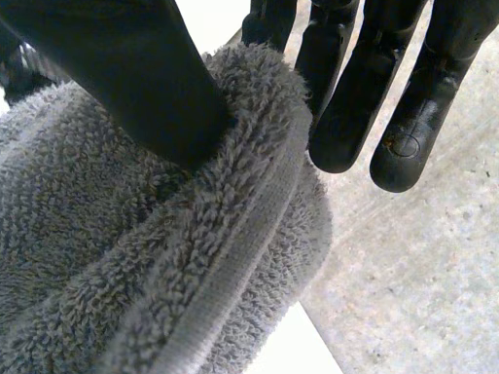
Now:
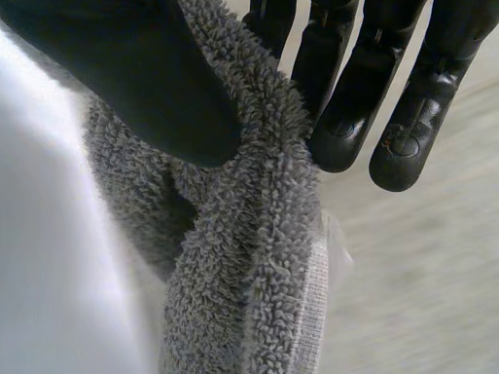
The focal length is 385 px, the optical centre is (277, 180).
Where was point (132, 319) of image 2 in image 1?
[305, 324]
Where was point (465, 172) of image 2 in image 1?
out of view
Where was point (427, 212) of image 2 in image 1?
out of view
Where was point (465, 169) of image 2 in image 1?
out of view
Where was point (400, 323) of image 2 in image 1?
out of view
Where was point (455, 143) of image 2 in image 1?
out of view
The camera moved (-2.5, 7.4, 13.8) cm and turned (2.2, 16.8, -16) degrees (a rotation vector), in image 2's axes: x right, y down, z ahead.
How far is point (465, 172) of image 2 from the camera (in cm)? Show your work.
In image 1: out of view, so can't triangulate
Estimated depth ≈ 57.9 cm
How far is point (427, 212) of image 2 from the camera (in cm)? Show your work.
In image 1: out of view, so can't triangulate
Estimated depth ≈ 56.9 cm
